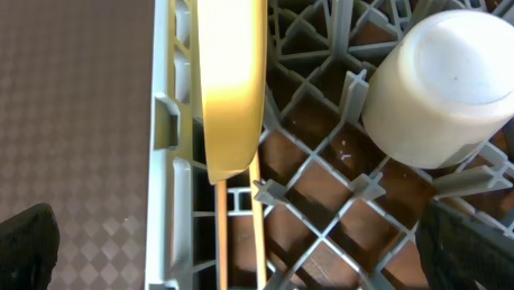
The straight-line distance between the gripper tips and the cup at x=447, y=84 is 12.8 cm.
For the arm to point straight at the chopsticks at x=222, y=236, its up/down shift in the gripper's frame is 12.1 cm down.
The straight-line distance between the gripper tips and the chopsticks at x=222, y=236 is 17.0 cm.
